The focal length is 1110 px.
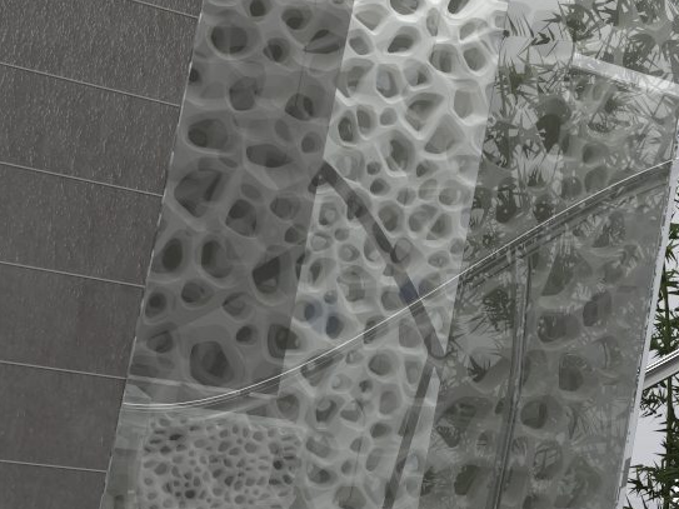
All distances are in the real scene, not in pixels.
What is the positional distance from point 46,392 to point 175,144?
39 cm

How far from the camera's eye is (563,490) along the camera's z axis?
1.88 metres

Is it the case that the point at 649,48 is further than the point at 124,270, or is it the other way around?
the point at 649,48

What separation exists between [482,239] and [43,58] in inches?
28.7

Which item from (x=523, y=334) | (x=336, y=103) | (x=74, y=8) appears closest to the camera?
(x=74, y=8)

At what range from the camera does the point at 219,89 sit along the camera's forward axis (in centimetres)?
166

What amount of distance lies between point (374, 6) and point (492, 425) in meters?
0.71

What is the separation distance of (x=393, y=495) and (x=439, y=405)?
0.52ft

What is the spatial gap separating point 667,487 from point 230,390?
172 inches

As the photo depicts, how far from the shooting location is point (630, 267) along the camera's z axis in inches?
75.2

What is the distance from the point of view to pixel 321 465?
68.1 inches

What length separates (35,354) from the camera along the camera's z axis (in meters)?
1.58

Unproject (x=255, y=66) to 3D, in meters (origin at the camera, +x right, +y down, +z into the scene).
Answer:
(-0.12, -0.28, 1.67)

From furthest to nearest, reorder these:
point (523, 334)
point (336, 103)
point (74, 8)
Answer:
point (523, 334), point (336, 103), point (74, 8)

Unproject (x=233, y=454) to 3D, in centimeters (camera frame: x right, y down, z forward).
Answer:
(-16, 30, 168)

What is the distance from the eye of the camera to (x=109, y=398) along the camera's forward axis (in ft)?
5.30

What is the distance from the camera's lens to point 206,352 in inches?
65.5

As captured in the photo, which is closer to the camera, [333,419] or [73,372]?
[73,372]

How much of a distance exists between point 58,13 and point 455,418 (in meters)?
0.87

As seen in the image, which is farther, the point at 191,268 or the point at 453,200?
the point at 453,200

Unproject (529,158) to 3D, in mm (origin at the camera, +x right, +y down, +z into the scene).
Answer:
(318, -161, 1836)

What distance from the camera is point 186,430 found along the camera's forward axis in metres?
1.66

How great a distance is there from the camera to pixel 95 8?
5.23 feet
